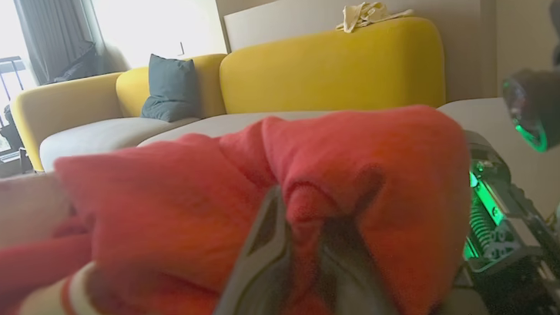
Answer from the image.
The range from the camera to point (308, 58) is 1.51 meters.
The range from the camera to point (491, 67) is 1.44 meters.
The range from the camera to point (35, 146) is 2.44 meters.
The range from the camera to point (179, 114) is 1.90 meters.
